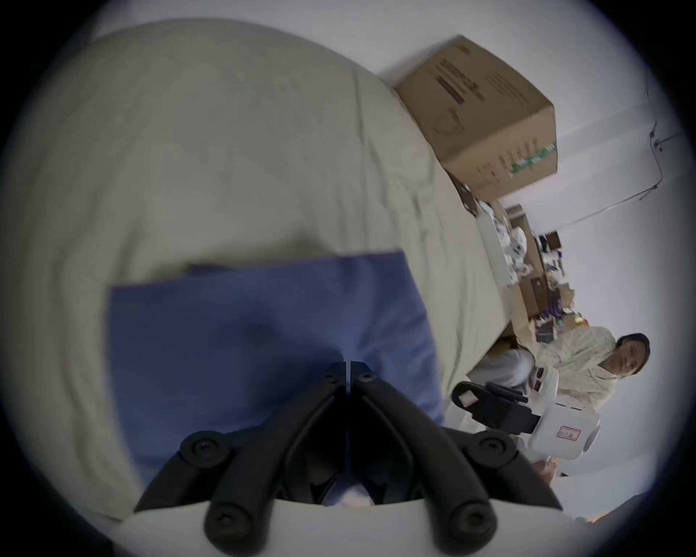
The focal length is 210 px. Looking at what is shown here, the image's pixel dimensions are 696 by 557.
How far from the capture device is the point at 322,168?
229 millimetres

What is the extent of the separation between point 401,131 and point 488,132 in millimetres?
311

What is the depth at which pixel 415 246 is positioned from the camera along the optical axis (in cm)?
30.5

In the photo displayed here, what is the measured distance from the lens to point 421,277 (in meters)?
0.293

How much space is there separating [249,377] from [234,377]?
0.038ft

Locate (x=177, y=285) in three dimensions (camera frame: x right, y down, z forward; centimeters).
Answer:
(-11.7, 0.4, 11.0)

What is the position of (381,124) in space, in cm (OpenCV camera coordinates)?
(7.7, -36.4, 39.2)

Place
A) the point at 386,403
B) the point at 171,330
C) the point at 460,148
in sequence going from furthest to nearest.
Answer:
the point at 460,148, the point at 171,330, the point at 386,403

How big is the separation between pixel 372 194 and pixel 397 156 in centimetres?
18.3

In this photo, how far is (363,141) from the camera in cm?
30.9

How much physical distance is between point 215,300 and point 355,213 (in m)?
0.182

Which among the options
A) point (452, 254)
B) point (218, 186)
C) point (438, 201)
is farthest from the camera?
point (438, 201)

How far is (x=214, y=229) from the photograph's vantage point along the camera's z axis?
5.45 inches

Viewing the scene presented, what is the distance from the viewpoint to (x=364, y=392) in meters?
0.076

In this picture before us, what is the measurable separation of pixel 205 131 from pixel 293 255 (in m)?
0.171

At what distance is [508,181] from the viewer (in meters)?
0.683

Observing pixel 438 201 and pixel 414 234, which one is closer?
pixel 414 234

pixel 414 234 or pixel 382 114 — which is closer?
pixel 414 234

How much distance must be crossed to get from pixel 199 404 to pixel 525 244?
1512 millimetres

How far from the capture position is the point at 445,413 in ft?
0.874

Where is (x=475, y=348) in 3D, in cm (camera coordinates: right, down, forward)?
(27.5, 14.9, 37.4)

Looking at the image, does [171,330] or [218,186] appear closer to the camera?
[171,330]

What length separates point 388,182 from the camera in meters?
0.311
